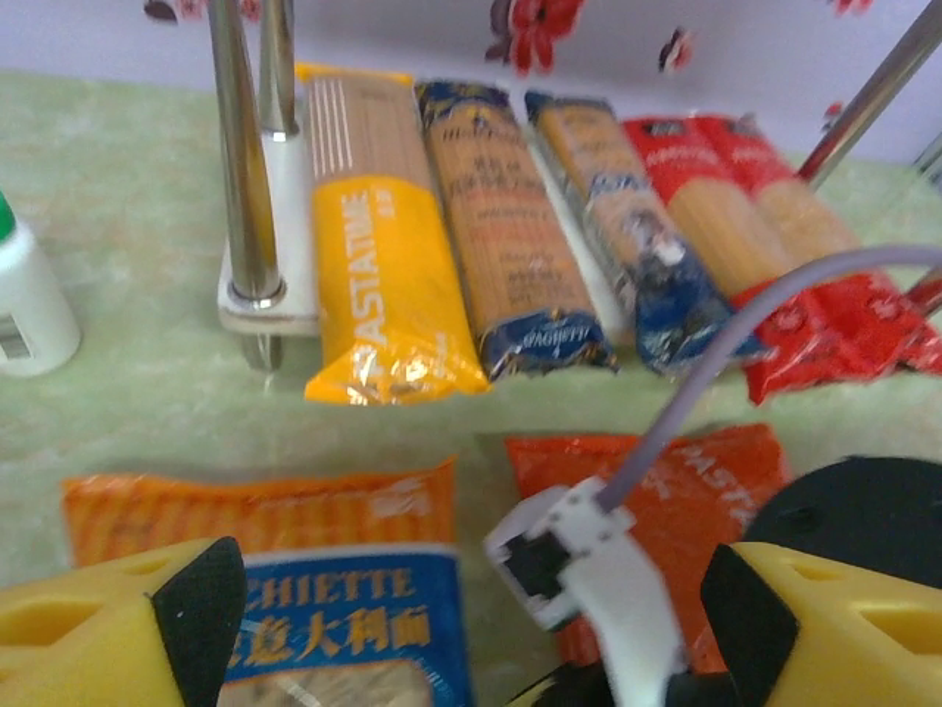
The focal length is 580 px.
1. Reply with right or left: which side of the white bottle at 40,335 is the orange bag at 708,485 on in the image?
right
2. Toward which side of the frame must the yellow pack at 393,323 be moved to get to the white bottle at 40,335? Say left or right.
left
3. Toward the white bottle at 40,335 in the image: is the orange bag at 708,485 moved up or down?
up
4. Picture-wise, does getting the orange bag at 708,485 to the yellow pack at 393,323 require moving it down or up?
up
